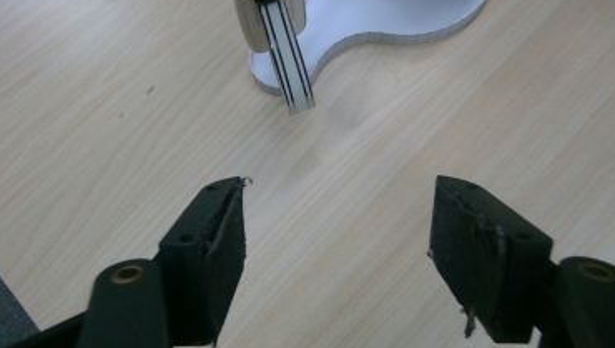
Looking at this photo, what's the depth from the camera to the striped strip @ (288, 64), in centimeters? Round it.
22 cm
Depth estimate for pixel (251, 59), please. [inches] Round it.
12 in
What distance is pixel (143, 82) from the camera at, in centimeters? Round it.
32 cm
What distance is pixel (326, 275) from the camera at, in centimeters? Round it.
27 cm
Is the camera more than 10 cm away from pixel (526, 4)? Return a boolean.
true
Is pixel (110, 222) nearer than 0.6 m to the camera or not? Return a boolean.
true
